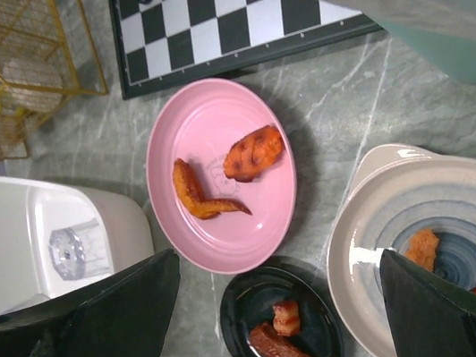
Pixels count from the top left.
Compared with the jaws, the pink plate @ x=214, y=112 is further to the left in the image.
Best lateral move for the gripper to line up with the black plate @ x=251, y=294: left.
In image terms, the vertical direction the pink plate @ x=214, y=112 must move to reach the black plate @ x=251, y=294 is down.
